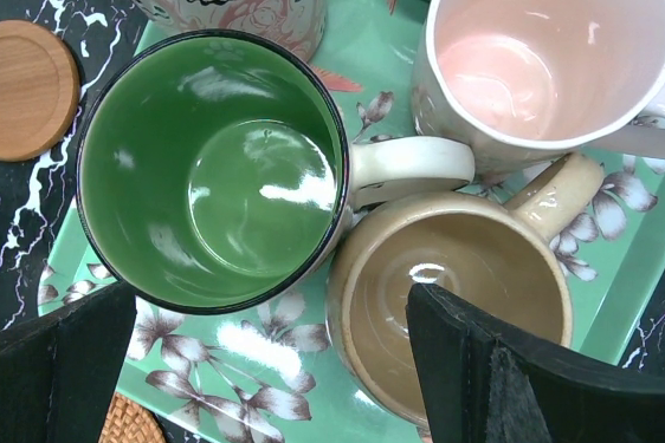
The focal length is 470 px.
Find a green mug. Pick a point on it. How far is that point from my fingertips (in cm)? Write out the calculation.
Where the fingertips would meet: pixel (270, 290), depth: about 14.9 cm
Green mug: pixel (221, 177), depth: about 26.5 cm
Forward = object depth - fingertip depth = 26.5 - 14.9 = 11.6 cm
Right of the fingertips: about -3.4 cm
Down from the fingertips: about -5.1 cm
Total distance = sqrt(forward^2 + right^2 + down^2) = sqrt(11.6^2 + (-3.4)^2 + (-5.1)^2) = 13.1 cm
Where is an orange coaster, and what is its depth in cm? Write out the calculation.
Pixel: (14, 79)
Edge pixels: (14, 20), (14, 160)
Span in the image = 160 - 20 = 140 px
Real span: about 8.9 cm
Distance = focal length * real span / span in the image = 470 * 8.9 / 140 = 29.9 cm
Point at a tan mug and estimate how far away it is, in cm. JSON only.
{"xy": [469, 245], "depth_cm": 21.8}
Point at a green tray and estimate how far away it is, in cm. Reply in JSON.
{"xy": [262, 369], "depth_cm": 27.3}
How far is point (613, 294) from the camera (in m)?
0.246
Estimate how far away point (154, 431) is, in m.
0.281
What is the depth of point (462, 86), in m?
0.253
